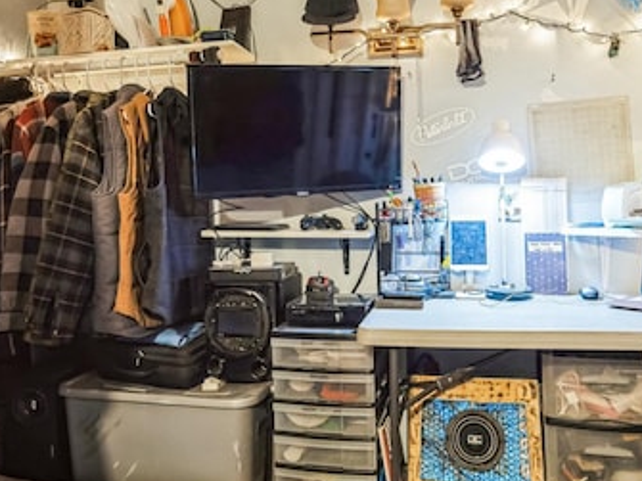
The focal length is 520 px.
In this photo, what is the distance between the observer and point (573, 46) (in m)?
2.14

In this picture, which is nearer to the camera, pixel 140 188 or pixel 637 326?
pixel 637 326

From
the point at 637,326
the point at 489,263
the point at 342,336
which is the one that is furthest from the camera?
the point at 489,263

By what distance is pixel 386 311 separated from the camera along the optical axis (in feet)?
6.05

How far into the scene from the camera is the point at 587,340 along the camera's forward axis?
1491 mm

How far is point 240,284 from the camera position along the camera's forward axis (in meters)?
2.05

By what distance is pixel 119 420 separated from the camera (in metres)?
2.01

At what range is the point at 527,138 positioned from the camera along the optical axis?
87.3 inches

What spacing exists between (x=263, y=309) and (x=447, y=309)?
0.69m

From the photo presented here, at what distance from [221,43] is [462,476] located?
6.27ft

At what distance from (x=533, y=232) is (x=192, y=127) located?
1.44m

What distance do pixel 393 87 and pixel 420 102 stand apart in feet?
0.69

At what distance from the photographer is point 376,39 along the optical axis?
2.24 m

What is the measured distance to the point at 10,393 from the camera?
2.09 metres

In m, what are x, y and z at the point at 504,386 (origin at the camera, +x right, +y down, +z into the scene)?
(0.68, 0.53, 1.95)

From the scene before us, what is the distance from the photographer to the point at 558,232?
2.13 meters

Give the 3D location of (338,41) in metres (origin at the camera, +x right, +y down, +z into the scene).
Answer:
(0.08, -0.91, 2.33)

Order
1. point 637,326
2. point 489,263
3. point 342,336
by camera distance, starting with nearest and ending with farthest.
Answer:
point 637,326 < point 342,336 < point 489,263

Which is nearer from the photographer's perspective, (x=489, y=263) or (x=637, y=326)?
(x=637, y=326)

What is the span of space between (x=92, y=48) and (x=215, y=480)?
6.10ft

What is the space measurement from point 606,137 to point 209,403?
189 cm

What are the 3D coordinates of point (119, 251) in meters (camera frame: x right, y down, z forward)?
(-0.71, 0.04, 1.86)

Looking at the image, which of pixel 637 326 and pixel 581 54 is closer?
pixel 637 326
